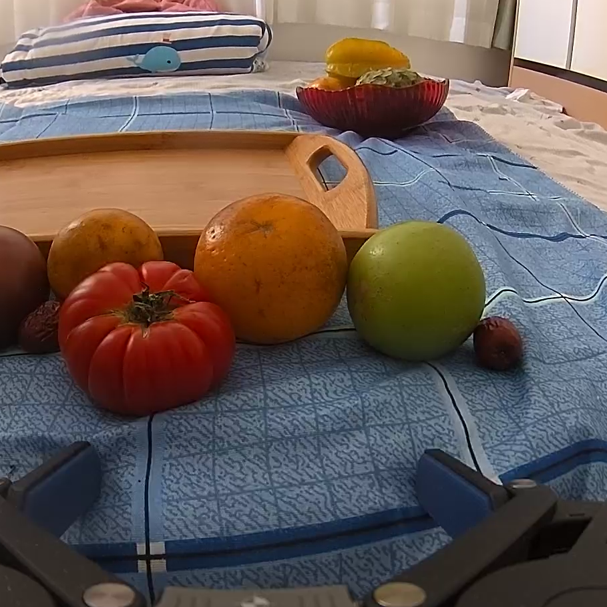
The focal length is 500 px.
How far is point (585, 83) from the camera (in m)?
1.027
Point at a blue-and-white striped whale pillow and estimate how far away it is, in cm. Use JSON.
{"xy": [136, 50], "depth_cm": 105.9}
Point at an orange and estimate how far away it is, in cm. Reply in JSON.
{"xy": [270, 269], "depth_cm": 18.9}
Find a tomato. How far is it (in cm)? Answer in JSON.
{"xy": [146, 346], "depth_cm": 15.9}
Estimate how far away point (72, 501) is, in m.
0.118
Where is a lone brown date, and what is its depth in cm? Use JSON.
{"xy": [498, 344], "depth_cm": 18.3}
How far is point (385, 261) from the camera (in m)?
0.189
